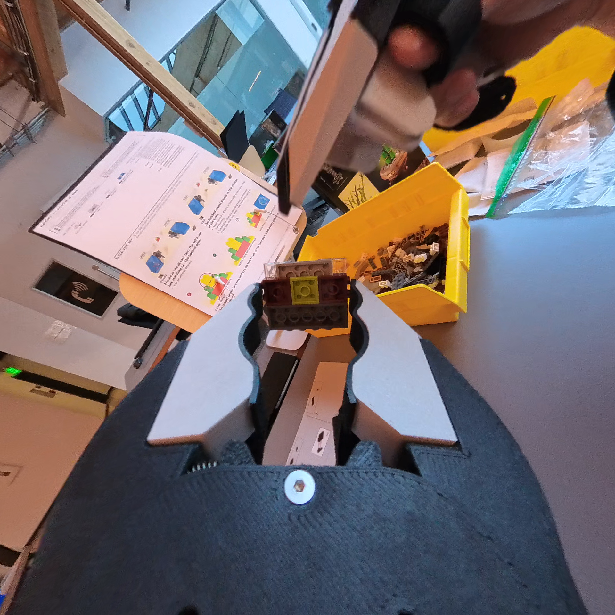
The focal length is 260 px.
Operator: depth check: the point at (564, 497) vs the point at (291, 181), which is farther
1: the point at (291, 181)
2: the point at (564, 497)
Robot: 2: the point at (564, 497)
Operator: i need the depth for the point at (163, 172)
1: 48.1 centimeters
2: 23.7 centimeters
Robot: 1: 48.1 centimeters
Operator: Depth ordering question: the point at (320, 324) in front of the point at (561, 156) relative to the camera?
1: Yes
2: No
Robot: 1: Yes
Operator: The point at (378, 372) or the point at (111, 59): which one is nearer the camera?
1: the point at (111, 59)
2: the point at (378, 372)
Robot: 2: the point at (378, 372)
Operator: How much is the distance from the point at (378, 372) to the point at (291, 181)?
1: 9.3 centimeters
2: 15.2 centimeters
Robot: 1: 9.3 centimeters
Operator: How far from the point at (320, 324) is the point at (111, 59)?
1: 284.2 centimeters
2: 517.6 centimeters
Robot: 2: 517.6 centimeters
